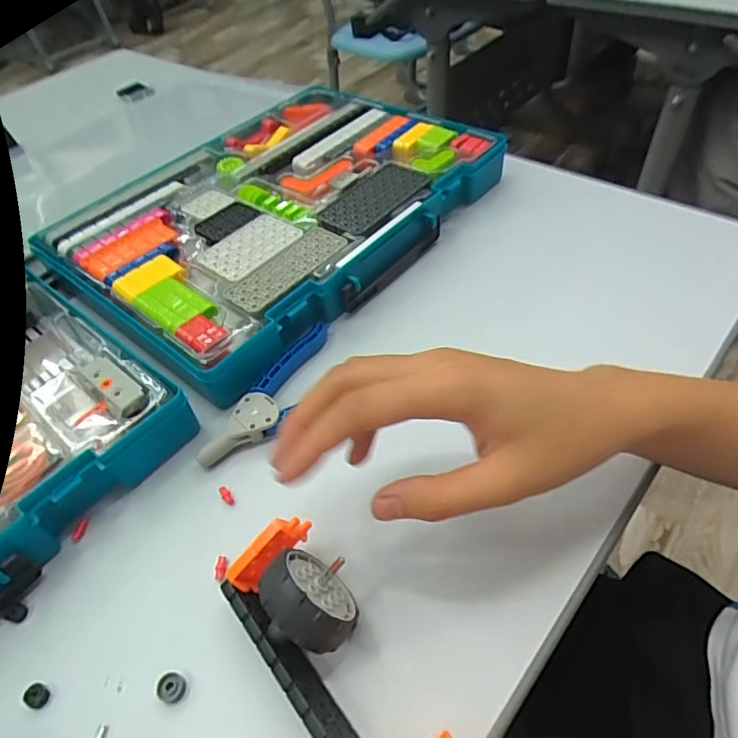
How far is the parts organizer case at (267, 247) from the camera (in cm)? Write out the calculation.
Edge pixels: (170, 372), (487, 131)
Actual size ≈ 35.3 cm
Apparent size = √((487 − 170)² + (372 − 131)²) = 398 px
Focal length ≈ 530 px
Depth = focal length × actual size ÷ apparent size = 530 × 35.3 ÷ 398 = 47.0 cm
